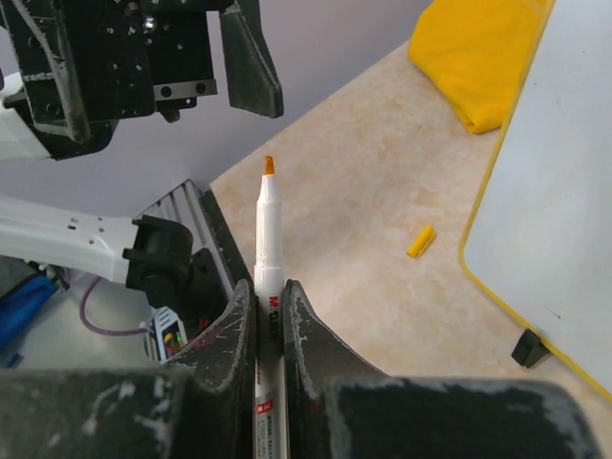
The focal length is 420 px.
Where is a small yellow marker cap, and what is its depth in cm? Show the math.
Position in the image: (427, 233)
Opposite edges: (411, 257), (431, 228)
Span in the image = sqrt((431 - 411)^2 + (257 - 228)^2) = 35 px
Real span: about 4.1 cm
Distance = focal length * real span / span in the image = 420 * 4.1 / 35 = 49.2 cm
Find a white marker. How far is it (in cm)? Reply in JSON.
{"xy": [270, 279], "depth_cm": 13.1}
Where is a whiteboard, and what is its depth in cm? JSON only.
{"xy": [577, 248], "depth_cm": 29.9}
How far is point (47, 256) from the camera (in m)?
0.45
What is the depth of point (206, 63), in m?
0.24
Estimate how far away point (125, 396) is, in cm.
3.3
